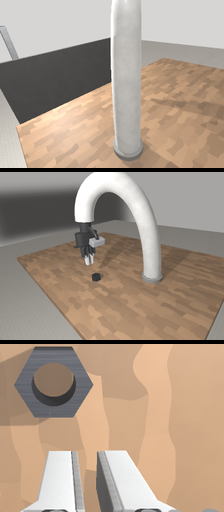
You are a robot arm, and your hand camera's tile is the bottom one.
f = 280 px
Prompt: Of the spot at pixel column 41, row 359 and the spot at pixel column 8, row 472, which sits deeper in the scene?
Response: the spot at pixel column 8, row 472

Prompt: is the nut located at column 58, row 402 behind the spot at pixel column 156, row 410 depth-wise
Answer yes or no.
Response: no

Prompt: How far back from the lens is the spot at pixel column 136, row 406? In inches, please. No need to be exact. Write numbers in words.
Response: eight inches

